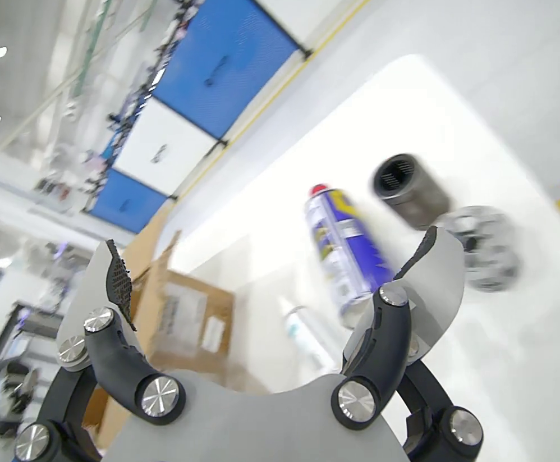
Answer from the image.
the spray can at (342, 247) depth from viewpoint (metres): 0.28
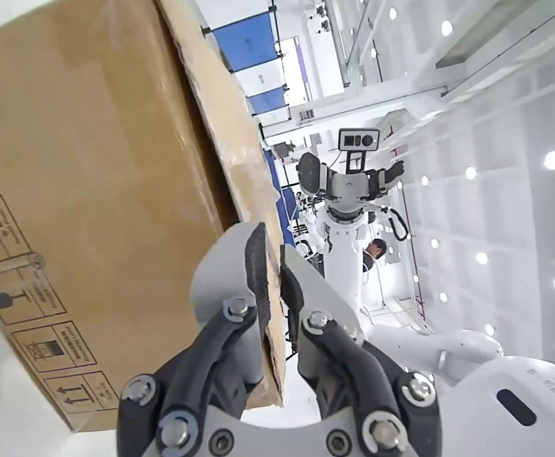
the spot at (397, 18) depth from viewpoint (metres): 6.70
